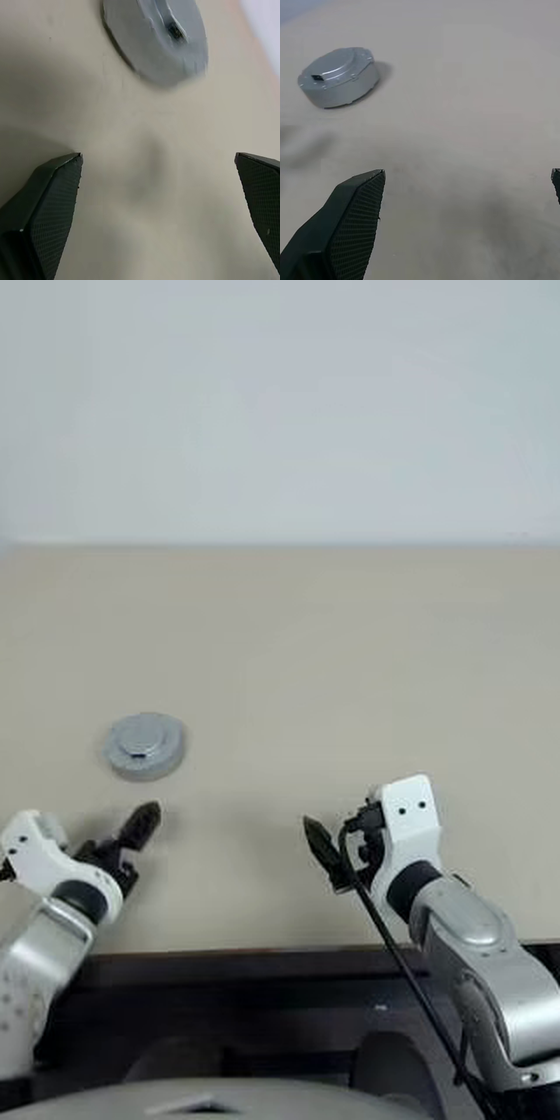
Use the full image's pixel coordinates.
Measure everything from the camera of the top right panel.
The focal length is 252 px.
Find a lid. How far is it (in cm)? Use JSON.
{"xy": [339, 76], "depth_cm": 28.5}
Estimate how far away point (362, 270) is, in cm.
7.6
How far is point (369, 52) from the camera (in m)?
0.309
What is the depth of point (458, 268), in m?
0.149
